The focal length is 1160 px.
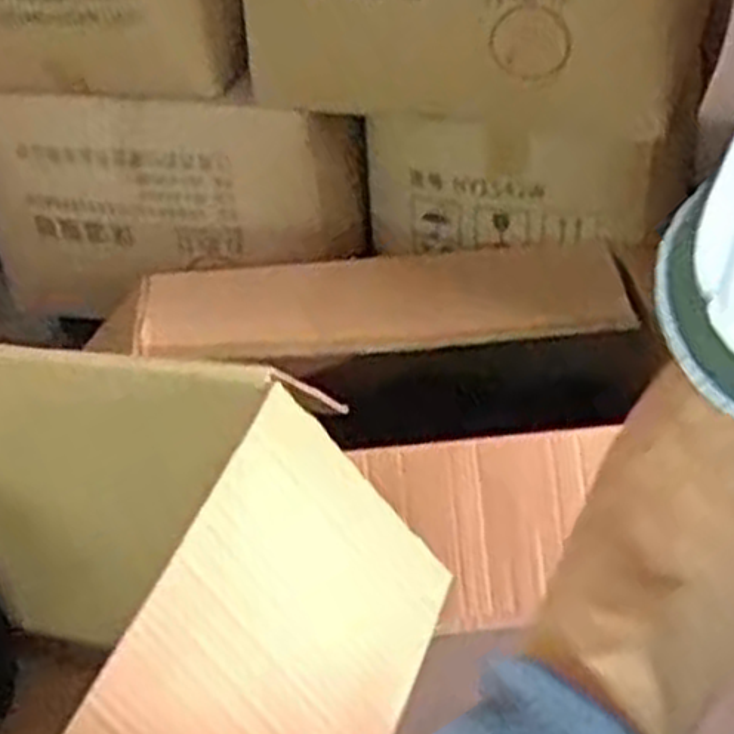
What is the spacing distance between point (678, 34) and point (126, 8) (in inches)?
31.29

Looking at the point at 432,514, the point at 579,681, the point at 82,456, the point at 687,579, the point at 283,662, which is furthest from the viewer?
the point at 432,514

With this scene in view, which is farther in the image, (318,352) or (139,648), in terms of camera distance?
(318,352)

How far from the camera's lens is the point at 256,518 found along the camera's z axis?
71.9cm

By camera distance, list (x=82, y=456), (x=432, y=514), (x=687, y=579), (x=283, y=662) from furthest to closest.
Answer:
(x=432, y=514)
(x=82, y=456)
(x=283, y=662)
(x=687, y=579)

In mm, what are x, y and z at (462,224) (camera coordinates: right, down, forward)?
(143, -214, 1732)

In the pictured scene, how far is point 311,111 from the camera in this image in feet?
5.49

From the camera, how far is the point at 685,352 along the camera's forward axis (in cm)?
36.0

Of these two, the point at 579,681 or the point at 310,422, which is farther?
the point at 310,422

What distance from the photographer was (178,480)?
40.61 inches

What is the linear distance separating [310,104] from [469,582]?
2.394 ft

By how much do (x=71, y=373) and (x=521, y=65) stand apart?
0.78 m

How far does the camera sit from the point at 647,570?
326 millimetres

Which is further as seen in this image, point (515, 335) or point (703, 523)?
point (515, 335)

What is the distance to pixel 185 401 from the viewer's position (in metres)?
0.99

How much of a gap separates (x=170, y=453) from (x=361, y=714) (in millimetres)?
360

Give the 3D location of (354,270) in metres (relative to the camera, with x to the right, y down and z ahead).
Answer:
(-0.019, -0.145, 1.733)

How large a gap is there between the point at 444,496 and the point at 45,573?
51.3 cm

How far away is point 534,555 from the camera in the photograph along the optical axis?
136.3cm

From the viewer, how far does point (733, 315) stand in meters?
0.34

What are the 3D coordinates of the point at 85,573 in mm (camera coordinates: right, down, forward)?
(-243, 178, 1017)

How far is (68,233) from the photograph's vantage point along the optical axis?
1812mm

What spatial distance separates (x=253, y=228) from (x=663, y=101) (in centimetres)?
63.8
